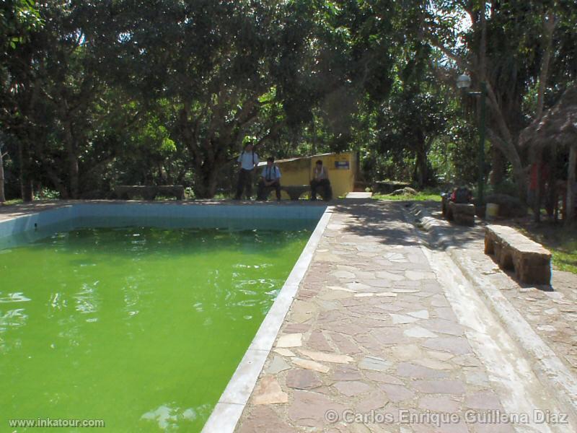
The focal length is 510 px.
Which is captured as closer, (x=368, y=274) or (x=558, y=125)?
(x=368, y=274)

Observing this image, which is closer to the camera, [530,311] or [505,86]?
[530,311]

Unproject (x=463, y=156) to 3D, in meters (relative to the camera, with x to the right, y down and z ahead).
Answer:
(9.17, -3.12, 26.66)

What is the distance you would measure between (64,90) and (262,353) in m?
16.0

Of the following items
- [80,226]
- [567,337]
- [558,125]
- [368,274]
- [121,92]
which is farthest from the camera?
[121,92]

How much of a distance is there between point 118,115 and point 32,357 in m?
14.8

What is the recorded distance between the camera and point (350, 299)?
517cm

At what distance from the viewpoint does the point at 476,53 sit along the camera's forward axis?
48.6 feet

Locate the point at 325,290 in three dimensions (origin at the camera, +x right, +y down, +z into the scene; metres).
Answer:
(0.40, 0.79, 5.45)

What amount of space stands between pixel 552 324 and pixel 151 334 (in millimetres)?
3927

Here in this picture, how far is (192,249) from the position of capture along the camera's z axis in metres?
9.96

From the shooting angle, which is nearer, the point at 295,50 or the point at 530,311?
the point at 530,311

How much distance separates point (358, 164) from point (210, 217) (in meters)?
14.9

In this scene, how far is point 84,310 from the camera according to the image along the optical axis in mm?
6207

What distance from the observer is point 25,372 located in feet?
14.9

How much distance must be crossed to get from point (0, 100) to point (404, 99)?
17.0m

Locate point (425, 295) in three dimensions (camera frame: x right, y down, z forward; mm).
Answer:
(1448, 832, 5359)

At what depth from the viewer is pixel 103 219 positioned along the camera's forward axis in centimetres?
1391

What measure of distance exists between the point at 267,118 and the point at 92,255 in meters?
12.0

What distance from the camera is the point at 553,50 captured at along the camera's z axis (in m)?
14.0

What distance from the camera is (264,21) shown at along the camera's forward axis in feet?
49.3

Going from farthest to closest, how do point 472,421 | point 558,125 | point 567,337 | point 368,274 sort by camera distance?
point 558,125 > point 368,274 > point 567,337 > point 472,421

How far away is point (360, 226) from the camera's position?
10000 millimetres
